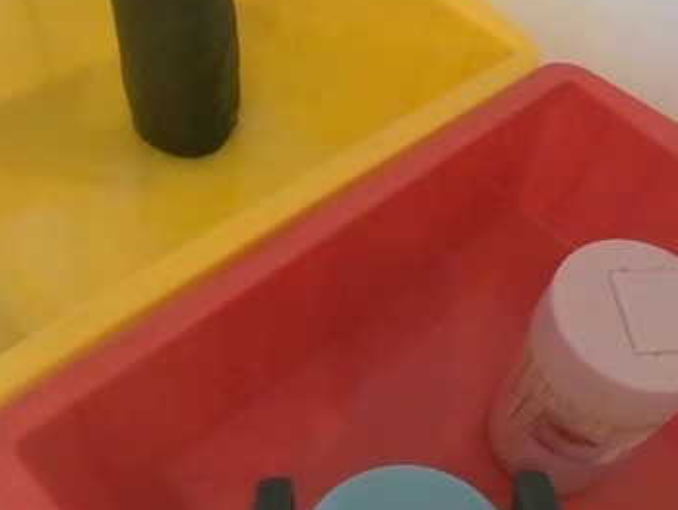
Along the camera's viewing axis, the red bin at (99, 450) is 21 cm out.
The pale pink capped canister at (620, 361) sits 19 cm from the camera.
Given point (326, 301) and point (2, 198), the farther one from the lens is point (2, 198).
